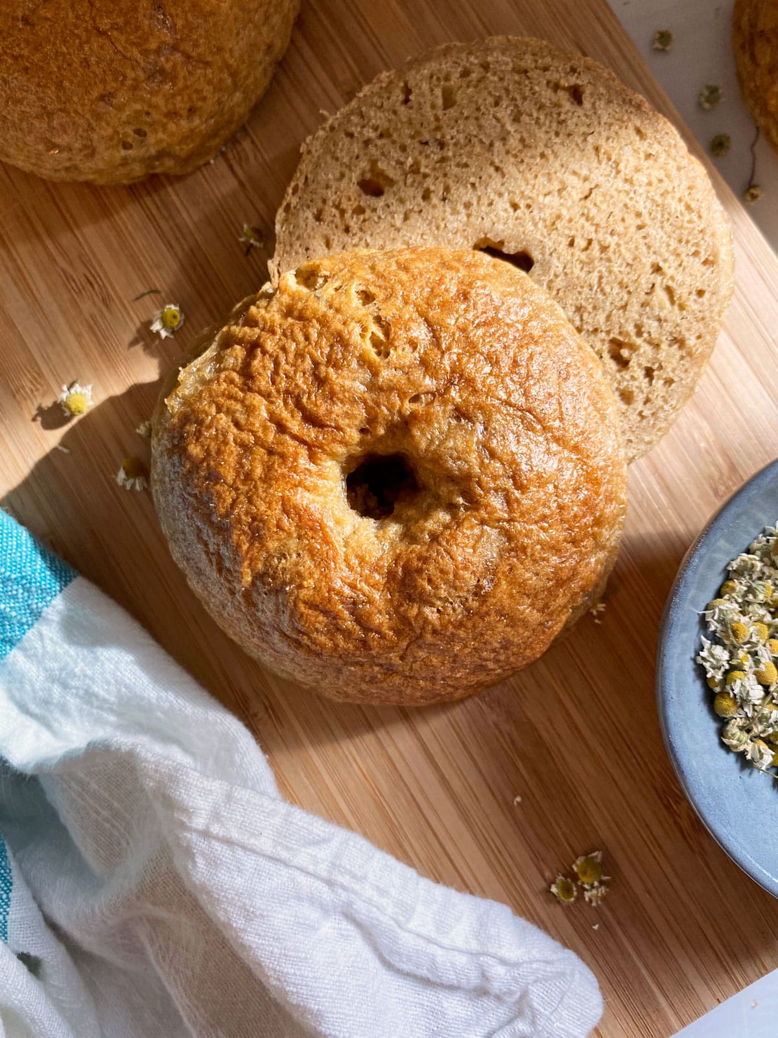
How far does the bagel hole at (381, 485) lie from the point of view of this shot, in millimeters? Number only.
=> 296
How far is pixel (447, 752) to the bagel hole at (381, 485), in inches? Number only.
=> 2.7
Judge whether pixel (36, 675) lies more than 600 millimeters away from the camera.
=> no
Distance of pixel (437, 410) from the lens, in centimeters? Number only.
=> 26.9
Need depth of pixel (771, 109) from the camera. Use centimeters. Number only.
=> 32.4
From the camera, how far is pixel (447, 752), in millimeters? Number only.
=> 319
